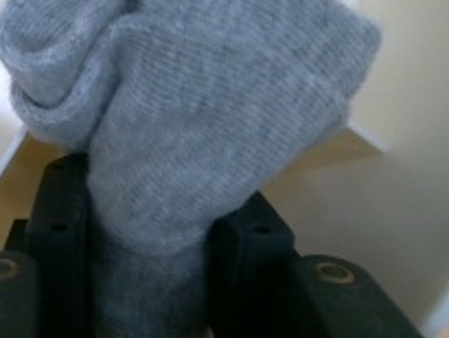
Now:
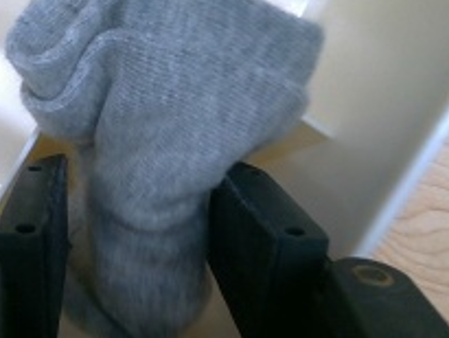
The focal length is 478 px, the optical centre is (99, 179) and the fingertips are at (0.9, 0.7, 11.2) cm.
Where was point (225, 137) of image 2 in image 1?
[263, 158]
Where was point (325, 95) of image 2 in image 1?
[373, 102]
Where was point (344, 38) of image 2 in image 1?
[397, 29]
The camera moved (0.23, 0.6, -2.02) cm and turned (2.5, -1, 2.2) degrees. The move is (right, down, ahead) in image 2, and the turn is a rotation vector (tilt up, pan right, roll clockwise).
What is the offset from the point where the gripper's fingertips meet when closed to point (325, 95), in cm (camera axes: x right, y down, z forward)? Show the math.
Match in image 1: (373, 102)
Lens distortion: small
With the camera's turn undone = (373, 102) rotated by (-2.5, 1, -2.2) degrees = (380, 112)
Parallax in x = 380 − 325 = 55 px
Pixels from centre = 380 − 99 = 281 px
Depth = (focal length × move right − pixels from centre × move ahead) / parallax = (478 × 0.23 − 281 × (-2.02)) / 55 = (109.94 − (-567.62)) / 55 = 677.56 / 55 = 12.3 cm
Right of the camera = (x − centre x) × depth / focal length = (325 − 99) × 12.3 / 478 = 5.8 cm
Down from the camera = (y − centre y) × depth / focal length = (95 − 179) × 12.3 / 478 = -2.2 cm
Offset = (right, down, depth) − fingertips = (5.8, -2.2, 12.3) − (0.9, 0.7, 11.2) = (4.9, -2.9, 1.1) cm
If I closed now, would that point be between the fingertips? no
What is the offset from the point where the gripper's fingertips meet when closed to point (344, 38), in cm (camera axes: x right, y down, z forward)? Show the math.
Match in image 1: (397, 29)
Lens distortion: small
With the camera's turn undone = (397, 29) rotated by (-2.5, 1, -2.2) degrees = (399, 39)
Parallax in x = 399 − 344 = 55 px
Pixels from centre = 399 − 99 = 300 px
Depth = (focal length × move right − pixels from centre × move ahead) / parallax = (478 × 0.23 − 300 × (-2.02)) / 55 = (109.94 − (-606)) / 55 = 715.94 / 55 = 13.0 cm
Right of the camera = (x − centre x) × depth / focal length = (344 − 99) × 13.0 / 478 = 6.7 cm
Down from the camera = (y − centre y) × depth / focal length = (38 − 179) × 13.0 / 478 = -3.8 cm
Offset = (right, down, depth) − fingertips = (6.7, -3.8, 13.0) − (0.9, 0.7, 11.2) = (5.8, -4.5, 1.8) cm
If I closed now, would that point be between the fingertips? no
